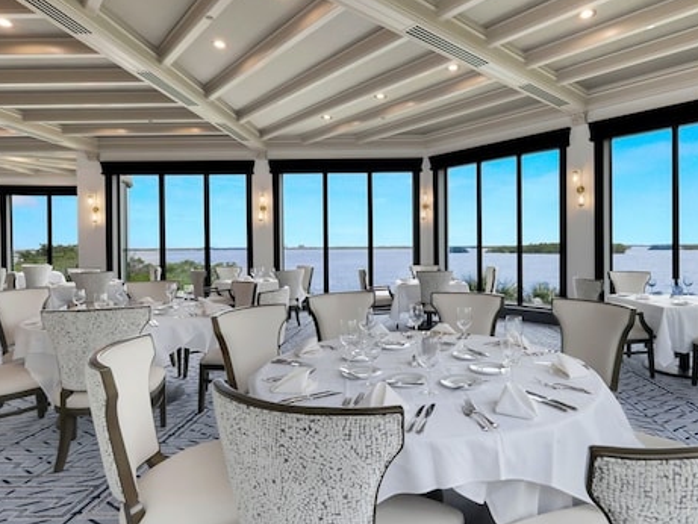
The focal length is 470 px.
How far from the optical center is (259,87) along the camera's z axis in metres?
6.94

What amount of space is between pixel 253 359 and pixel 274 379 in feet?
3.17

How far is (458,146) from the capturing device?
29.6 ft

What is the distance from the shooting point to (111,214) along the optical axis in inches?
403

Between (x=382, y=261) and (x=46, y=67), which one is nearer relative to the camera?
(x=46, y=67)

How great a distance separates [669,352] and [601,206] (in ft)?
11.2

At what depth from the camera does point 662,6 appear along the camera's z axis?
160 inches

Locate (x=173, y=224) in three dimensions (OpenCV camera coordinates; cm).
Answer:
(-367, -80, 1043)

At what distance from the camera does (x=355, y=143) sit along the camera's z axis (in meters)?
9.65

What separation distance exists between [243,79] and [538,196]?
17.4 feet

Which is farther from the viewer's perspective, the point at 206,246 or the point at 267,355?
the point at 206,246

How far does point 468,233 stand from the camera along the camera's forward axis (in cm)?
937

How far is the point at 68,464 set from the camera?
3.20 metres

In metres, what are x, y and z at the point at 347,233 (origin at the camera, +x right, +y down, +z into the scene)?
(0.01, -0.62, 10.25)

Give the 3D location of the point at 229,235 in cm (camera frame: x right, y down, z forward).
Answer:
(-249, -57, 1033)

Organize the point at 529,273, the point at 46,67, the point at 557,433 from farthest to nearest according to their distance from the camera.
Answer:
1. the point at 529,273
2. the point at 46,67
3. the point at 557,433

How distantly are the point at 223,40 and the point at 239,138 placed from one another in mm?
3722

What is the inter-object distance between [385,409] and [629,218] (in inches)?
286

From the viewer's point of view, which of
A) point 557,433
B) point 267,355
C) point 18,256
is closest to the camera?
point 557,433

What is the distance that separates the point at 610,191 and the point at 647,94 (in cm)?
152

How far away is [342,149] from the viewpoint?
975cm

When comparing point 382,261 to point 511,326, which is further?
point 382,261

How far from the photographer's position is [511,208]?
8607 mm
